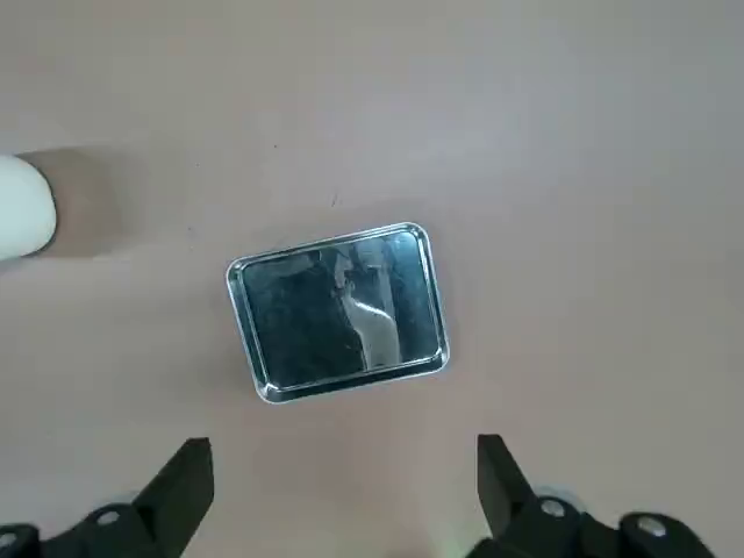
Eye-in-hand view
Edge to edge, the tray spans 0.269 metres.
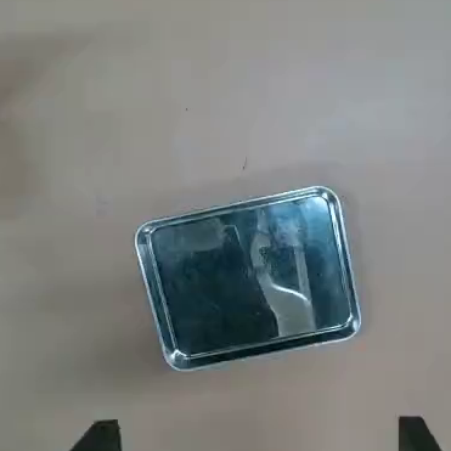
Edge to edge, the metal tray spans 0.269 metres.
